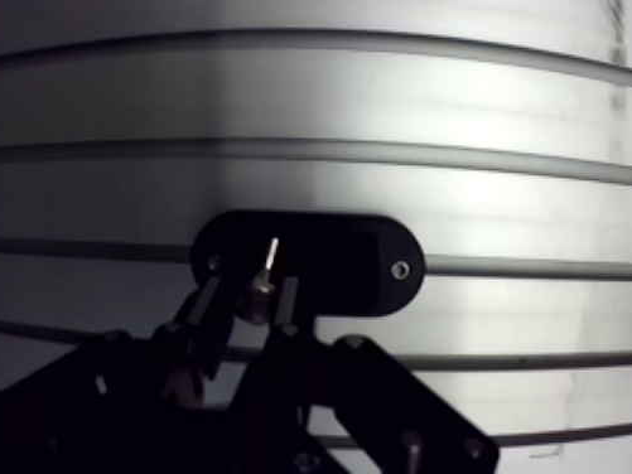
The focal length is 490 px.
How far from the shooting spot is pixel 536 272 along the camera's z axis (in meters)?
0.220

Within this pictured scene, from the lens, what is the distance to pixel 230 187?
21.5 centimetres

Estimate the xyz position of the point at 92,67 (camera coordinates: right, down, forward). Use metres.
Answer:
(-0.109, -0.082, 0.206)

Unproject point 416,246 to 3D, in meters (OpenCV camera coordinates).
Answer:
(0.043, 0.004, 0.206)

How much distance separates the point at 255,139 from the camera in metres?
0.213

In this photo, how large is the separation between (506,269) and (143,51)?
203 millimetres

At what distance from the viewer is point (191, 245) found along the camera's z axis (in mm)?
222

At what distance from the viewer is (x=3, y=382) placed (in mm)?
248

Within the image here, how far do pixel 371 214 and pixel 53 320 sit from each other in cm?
17.9

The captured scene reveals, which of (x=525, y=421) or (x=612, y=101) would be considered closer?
(x=612, y=101)

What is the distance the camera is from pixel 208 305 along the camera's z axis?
0.497 ft

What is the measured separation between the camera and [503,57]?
0.200m

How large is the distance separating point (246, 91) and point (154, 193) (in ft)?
0.209

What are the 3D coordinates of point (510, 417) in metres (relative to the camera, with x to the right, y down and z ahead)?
(0.104, 0.097, 0.232)

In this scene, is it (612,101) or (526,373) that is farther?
(526,373)

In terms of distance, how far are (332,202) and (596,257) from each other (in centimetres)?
13.4

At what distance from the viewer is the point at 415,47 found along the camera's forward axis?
20.2cm

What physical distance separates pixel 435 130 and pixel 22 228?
0.215 metres

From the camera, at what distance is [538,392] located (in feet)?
0.749

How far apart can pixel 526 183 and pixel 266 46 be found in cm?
13.3

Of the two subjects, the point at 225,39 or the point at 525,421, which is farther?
the point at 525,421
